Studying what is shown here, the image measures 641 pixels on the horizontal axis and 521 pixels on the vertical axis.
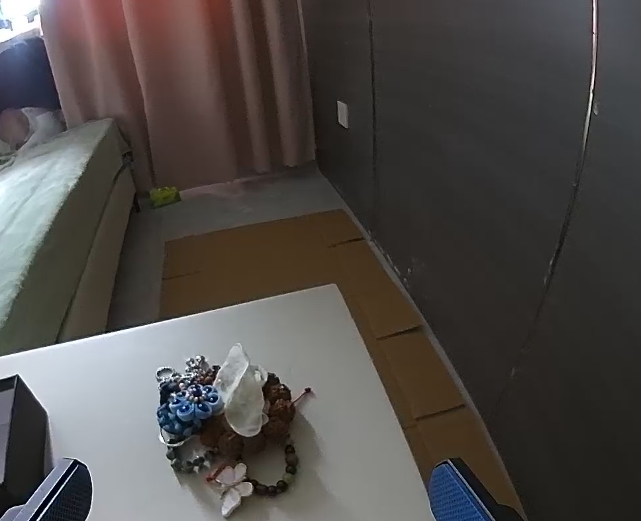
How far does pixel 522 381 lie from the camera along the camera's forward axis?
0.629 metres

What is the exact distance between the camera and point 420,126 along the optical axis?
875mm

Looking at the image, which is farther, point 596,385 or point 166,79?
point 166,79

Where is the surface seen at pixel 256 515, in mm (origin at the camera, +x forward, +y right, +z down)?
(232, -39, 169)

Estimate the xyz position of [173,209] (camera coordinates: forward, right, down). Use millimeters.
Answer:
(1617, -596, -228)

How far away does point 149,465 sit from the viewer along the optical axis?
0.263m

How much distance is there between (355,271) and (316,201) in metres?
0.489

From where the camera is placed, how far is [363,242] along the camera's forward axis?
4.339ft

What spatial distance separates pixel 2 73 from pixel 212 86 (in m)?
0.869

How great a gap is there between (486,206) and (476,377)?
0.350m

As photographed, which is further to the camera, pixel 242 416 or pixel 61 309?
pixel 61 309

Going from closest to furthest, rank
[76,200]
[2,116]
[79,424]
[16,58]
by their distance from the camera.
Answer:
[79,424], [76,200], [16,58], [2,116]

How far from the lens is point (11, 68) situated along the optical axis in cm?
115.7

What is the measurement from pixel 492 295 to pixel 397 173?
45.6 centimetres

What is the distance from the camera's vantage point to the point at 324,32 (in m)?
1.300

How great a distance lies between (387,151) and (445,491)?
1.069m

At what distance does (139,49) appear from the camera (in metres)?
1.301

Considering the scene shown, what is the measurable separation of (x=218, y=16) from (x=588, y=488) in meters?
1.707

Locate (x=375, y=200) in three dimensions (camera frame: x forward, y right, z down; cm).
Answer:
(124.7, 17.1, -18.6)

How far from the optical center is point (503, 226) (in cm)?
65.5

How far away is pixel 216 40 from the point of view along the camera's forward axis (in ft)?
4.491

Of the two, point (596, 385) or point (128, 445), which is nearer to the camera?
point (128, 445)

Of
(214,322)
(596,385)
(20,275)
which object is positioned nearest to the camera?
(214,322)
